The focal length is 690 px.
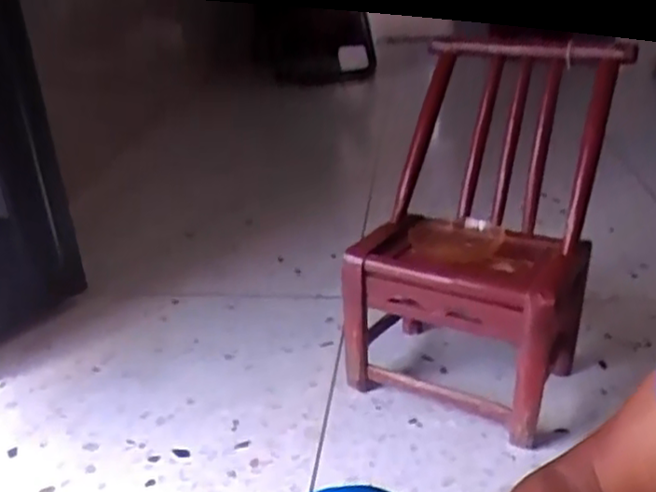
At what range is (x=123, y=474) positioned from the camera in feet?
3.910

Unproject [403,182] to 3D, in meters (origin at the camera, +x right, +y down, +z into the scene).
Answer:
(0.148, -0.124, 1.346)

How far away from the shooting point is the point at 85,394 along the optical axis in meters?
1.394

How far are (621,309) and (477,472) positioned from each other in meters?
0.599

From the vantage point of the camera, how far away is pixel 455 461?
3.834ft

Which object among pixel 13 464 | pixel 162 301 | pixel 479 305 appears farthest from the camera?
pixel 162 301

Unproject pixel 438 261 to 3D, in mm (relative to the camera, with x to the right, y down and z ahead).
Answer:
(198, 28, 1239)

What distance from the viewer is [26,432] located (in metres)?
1.294

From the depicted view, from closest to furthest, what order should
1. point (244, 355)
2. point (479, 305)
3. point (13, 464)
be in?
point (479, 305), point (13, 464), point (244, 355)

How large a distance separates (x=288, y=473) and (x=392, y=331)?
1.292ft

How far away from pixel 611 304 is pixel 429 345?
433 millimetres

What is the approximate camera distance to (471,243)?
1292 mm

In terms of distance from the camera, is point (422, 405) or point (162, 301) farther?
point (162, 301)

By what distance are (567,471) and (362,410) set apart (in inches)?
35.53

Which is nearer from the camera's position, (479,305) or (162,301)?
(479,305)

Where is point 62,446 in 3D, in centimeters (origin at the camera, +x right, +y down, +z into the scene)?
(-48.0, 36.4, 125.4)

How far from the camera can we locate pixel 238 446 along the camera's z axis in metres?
1.234

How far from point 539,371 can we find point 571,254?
20.2 centimetres

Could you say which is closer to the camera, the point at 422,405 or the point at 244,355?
the point at 422,405

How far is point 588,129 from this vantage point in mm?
1210

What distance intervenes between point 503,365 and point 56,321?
3.351 feet

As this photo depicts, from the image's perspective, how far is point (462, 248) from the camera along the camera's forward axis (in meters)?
1.278

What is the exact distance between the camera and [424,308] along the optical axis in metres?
1.187
